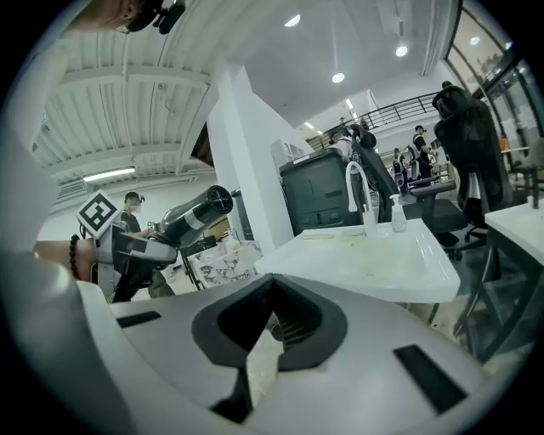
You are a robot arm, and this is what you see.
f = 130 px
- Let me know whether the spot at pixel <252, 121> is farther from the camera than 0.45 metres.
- Yes.
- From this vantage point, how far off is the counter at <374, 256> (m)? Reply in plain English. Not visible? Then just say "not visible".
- 0.383 metres, roughly.
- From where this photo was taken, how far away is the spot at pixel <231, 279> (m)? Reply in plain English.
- Depth: 0.804 metres.
